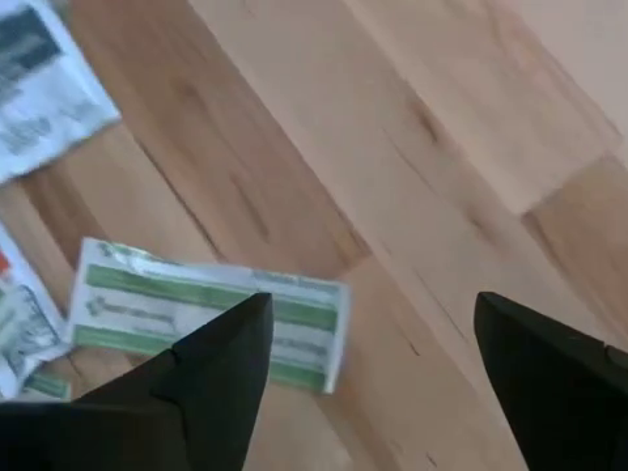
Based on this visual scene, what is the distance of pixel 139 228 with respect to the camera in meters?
0.150

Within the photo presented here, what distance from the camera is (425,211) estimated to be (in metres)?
0.137

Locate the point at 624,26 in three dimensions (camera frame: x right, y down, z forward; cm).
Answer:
(10.4, -7.0, 13.4)

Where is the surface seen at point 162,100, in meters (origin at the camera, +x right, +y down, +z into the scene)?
(-0.053, -0.048, 0.154)

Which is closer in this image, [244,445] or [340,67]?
[244,445]

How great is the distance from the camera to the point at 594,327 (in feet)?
0.416

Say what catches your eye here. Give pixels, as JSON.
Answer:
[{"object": "green-striped strip", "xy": [208, 314]}]

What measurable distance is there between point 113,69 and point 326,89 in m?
0.078

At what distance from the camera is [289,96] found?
0.484ft

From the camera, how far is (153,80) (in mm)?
155

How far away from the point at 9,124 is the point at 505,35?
0.577 feet

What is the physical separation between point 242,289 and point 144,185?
5.1cm

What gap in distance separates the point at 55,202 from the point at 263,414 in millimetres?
104

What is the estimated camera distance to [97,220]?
15.2 cm

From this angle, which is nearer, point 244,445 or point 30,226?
point 244,445

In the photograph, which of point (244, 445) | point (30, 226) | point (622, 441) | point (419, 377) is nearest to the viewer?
point (622, 441)

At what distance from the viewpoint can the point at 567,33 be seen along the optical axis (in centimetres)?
13.6

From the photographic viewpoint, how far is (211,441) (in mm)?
69
